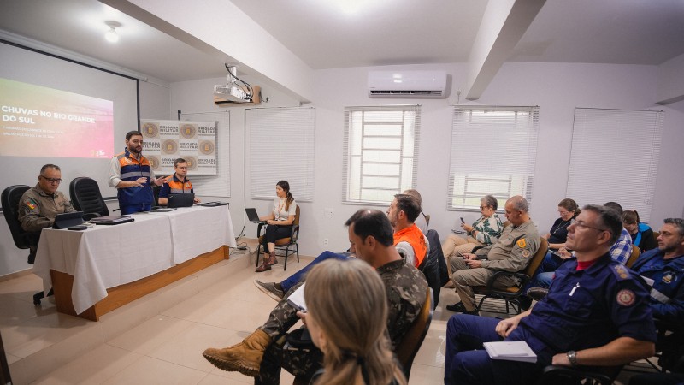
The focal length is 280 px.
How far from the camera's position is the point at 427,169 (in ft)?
13.3

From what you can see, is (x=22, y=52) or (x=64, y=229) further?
(x=22, y=52)

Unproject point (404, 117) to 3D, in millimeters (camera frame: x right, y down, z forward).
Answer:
(926, -1103, 4098)

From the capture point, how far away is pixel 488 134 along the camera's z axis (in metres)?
3.83

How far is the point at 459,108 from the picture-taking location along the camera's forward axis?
3883mm

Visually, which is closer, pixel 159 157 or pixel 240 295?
pixel 240 295

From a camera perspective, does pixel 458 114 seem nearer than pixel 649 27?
No

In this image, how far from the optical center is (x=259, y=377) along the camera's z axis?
4.81ft

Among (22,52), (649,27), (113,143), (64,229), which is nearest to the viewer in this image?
(64,229)

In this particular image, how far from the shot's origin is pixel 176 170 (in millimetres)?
3658

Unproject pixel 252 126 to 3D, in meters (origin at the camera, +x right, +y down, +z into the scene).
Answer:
(-1.51, -1.12, 4.70)

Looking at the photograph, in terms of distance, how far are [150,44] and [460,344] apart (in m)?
4.52

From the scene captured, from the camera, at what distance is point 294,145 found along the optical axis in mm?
4520

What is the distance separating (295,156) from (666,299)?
4140 mm

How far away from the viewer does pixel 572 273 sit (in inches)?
56.4

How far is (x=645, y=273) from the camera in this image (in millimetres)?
1944

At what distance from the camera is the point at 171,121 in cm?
477

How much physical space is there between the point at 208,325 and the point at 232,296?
1.92 ft

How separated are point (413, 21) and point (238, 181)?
11.9ft

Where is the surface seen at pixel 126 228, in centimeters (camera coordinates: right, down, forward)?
(-189, 31, 245)

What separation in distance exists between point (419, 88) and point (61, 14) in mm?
3989

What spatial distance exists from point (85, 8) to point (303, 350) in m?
3.63

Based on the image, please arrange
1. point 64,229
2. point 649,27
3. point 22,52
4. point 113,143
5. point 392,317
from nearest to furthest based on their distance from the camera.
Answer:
point 392,317
point 64,229
point 649,27
point 22,52
point 113,143
